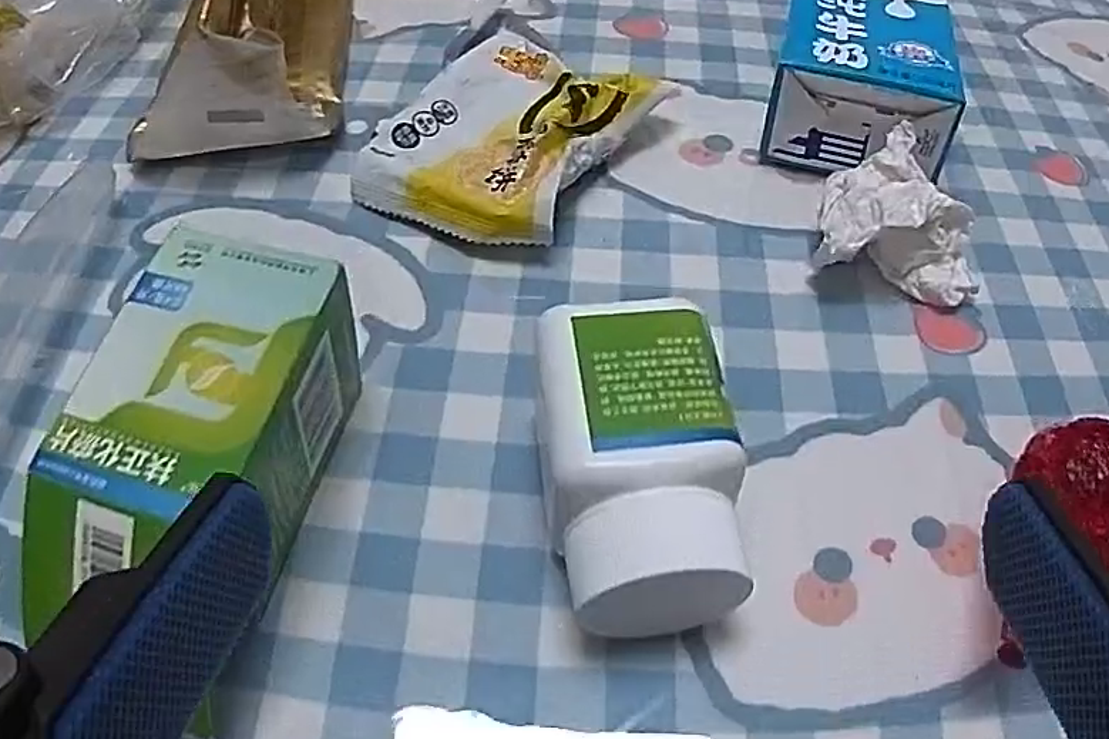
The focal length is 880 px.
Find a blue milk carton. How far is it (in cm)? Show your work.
Location: (864, 64)
Opposite edges: (775, 53), (965, 93)
Size in pixels = √((965 − 775)² + (93 − 53)²) = 194 px
Actual size ≈ 6.6 cm
Depth = focal length × actual size ÷ size in pixels = 880 × 6.6 ÷ 194 = 29.9 cm
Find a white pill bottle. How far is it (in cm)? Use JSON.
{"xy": [651, 456], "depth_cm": 17.0}
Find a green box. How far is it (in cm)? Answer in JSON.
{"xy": [202, 413], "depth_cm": 16.0}
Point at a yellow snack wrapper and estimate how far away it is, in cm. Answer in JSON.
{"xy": [516, 150], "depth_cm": 28.4}
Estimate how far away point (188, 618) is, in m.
0.08
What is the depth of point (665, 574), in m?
0.16
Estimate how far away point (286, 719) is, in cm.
15.8
